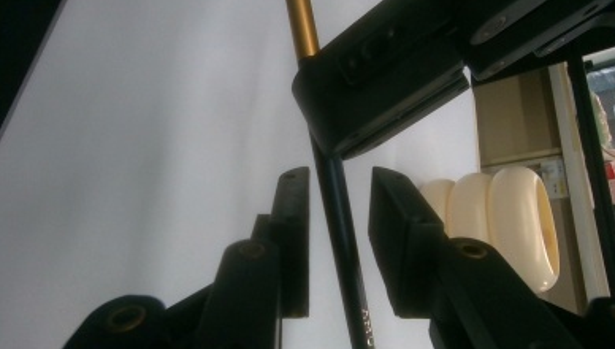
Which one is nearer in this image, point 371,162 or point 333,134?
point 333,134

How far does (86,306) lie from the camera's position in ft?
0.39

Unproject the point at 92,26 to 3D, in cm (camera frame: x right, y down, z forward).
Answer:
(-8.1, -5.6, 12.9)

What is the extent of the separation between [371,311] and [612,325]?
0.20m

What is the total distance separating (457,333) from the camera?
65 mm

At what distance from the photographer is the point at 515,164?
1501 millimetres

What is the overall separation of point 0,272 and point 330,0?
0.811 feet

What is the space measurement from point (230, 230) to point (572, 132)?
168.6 cm

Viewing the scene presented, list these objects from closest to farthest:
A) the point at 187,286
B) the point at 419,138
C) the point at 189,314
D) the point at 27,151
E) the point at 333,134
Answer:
the point at 189,314
the point at 333,134
the point at 27,151
the point at 187,286
the point at 419,138

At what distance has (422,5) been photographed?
0.07 m

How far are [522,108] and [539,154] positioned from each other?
0.25 metres

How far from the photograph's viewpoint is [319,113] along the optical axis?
0.09 meters

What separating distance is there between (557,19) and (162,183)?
5.54 inches

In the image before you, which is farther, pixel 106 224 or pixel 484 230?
pixel 484 230

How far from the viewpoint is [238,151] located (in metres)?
0.17

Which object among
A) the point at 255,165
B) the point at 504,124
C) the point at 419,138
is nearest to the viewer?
the point at 255,165

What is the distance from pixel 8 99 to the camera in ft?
0.35

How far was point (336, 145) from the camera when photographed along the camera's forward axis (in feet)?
0.29

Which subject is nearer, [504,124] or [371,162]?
[371,162]

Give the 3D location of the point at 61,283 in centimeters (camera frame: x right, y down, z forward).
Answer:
(-8.1, 3.6, 11.3)

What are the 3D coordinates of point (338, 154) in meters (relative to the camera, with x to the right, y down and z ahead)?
(0.008, -0.005, 0.093)

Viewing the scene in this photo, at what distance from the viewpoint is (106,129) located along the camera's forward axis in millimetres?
129

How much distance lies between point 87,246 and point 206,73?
0.300 ft
